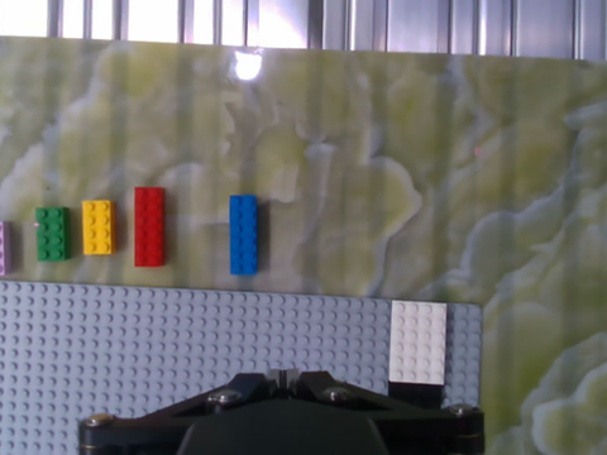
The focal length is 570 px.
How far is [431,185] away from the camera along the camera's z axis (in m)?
0.352

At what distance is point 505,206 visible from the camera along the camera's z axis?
35.3 centimetres

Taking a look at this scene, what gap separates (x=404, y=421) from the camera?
0.116 m

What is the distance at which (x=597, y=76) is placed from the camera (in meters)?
0.355

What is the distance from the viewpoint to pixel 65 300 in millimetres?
342

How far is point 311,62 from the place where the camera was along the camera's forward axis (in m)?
0.349

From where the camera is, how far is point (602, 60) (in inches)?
14.03

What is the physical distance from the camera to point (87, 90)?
345 millimetres

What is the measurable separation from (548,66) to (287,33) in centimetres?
16.1

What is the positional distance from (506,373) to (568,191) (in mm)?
118

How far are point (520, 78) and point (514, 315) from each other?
5.70 inches

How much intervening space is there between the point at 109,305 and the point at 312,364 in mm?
128

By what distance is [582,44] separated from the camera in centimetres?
35.6

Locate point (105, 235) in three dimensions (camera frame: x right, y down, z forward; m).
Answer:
(-0.117, 0.005, 0.335)

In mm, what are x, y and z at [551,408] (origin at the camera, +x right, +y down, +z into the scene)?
(152, 111, 354)

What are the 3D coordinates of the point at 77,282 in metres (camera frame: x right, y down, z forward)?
(-0.137, 0.033, 0.345)

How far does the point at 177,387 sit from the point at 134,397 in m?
0.026

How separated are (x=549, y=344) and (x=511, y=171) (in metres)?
0.108
